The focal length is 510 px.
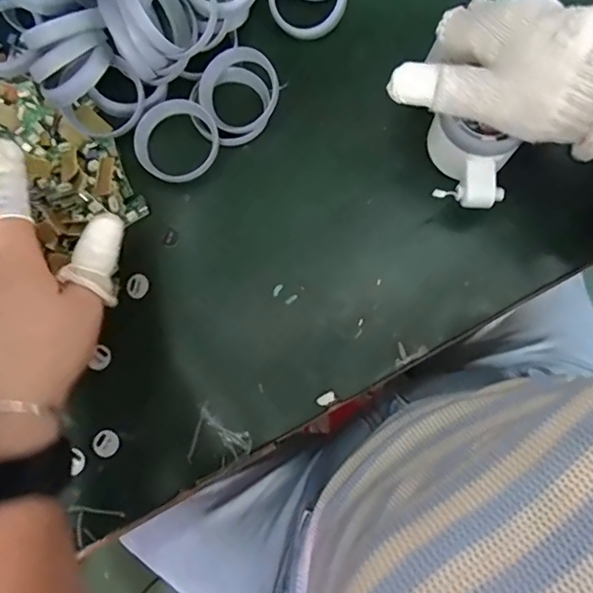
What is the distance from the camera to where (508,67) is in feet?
0.946

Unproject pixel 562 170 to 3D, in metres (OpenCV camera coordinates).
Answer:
(0.179, -0.085, 0.344)

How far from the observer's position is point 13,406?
25.5 cm

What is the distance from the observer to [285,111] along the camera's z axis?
0.384 meters

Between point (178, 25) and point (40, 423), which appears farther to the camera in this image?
point (178, 25)

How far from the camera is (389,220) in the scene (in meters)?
0.366

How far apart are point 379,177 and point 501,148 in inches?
3.44

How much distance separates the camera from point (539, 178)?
1.145 ft

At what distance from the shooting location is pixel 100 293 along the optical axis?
303 mm

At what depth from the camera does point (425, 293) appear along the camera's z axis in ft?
1.151

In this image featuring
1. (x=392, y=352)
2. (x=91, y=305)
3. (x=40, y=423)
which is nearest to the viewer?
(x=40, y=423)

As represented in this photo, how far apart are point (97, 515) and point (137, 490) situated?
30mm

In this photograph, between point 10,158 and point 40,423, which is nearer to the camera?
point 40,423

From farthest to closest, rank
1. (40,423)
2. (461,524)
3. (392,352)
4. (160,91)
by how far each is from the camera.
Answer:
(160,91), (392,352), (40,423), (461,524)

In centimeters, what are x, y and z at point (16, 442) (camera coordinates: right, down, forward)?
(-13.4, 7.0, 24.6)

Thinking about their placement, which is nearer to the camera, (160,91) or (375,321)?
(375,321)

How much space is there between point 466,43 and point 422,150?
3.02 inches

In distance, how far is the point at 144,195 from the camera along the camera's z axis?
1.201ft

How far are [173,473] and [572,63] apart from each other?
1.098 ft

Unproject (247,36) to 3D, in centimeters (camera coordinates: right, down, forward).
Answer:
(-3.8, -20.0, 39.5)

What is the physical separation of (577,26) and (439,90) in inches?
2.99

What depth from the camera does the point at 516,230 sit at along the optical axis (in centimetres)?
35.6

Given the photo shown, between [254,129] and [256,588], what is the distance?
395mm
